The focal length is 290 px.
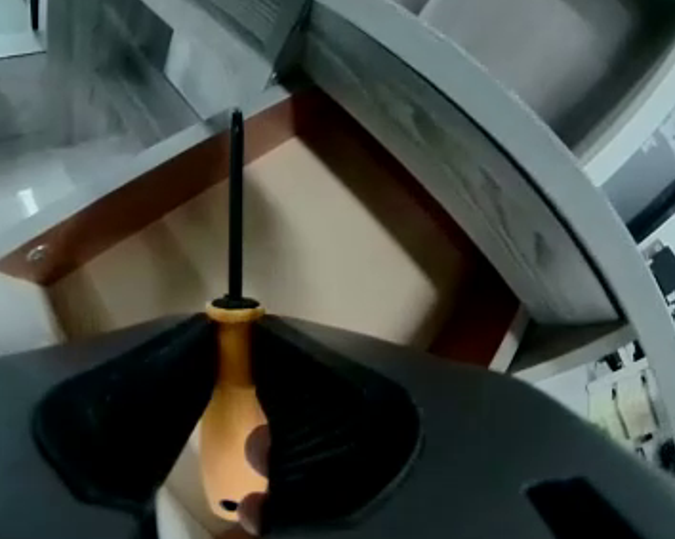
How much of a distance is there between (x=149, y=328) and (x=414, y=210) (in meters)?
0.196

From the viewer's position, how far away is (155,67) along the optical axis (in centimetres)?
50.7

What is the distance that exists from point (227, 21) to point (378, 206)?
16.2 cm

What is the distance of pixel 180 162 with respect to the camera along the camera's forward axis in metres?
0.118

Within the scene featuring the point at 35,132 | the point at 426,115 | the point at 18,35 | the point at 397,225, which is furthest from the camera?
the point at 35,132

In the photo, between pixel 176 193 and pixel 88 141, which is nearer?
pixel 176 193

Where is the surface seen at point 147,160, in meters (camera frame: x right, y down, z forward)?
(-0.085, -0.046, 0.104)

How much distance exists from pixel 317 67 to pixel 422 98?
6.5 centimetres

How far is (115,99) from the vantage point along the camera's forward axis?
455 mm

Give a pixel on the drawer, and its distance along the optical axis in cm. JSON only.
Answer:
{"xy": [368, 254], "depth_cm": 20.2}

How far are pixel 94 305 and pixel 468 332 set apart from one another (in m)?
0.225

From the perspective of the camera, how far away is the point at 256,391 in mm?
117

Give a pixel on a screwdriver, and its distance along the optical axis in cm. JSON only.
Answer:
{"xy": [233, 357], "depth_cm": 11.0}

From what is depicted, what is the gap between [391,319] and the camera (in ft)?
0.661

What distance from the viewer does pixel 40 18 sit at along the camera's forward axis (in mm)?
282

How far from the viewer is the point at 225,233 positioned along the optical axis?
0.168m

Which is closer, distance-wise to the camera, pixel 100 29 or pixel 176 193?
pixel 176 193

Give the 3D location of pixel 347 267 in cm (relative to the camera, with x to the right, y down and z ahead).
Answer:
(0.7, -0.1, 19.5)

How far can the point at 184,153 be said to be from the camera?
0.114 meters
